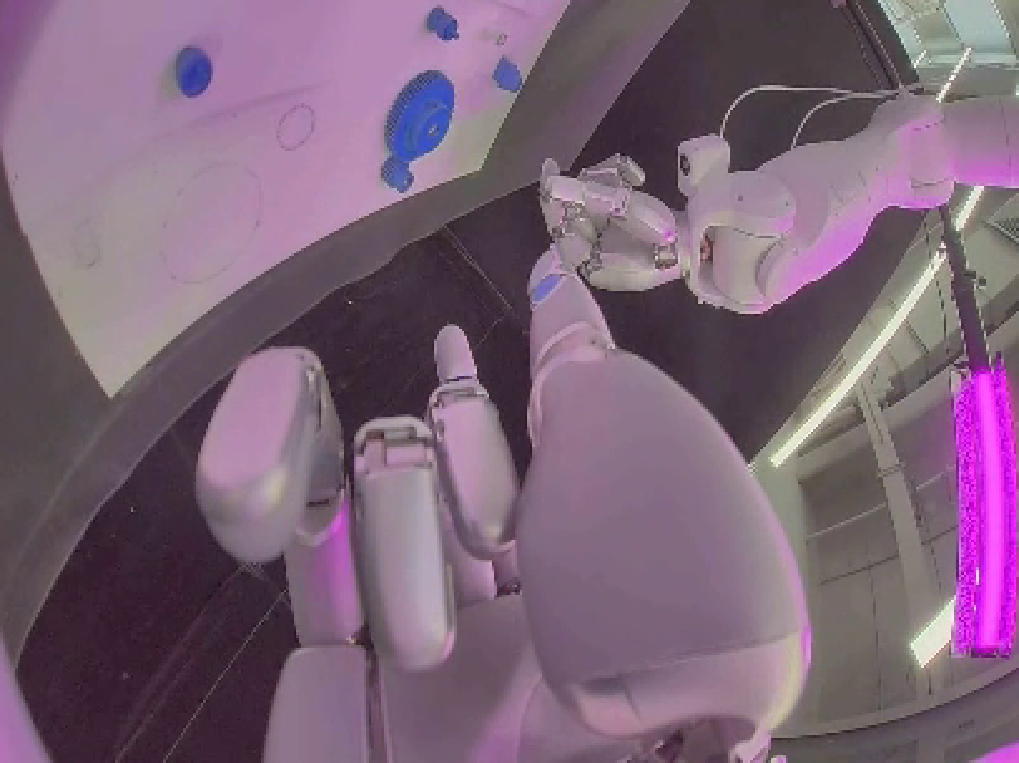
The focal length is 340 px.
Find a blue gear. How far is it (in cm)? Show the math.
Location: (420, 111)
Edges: (399, 160), (443, 72)
Span in pixels = √((443 - 399)² + (160 - 72)²) = 98 px
Physical span ≈ 6.1 cm
Depth = focal length · physical span / span in pixels = 340 · 6.1 / 98 = 21.2 cm
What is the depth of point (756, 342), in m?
1.025
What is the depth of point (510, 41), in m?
0.232
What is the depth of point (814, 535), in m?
2.089
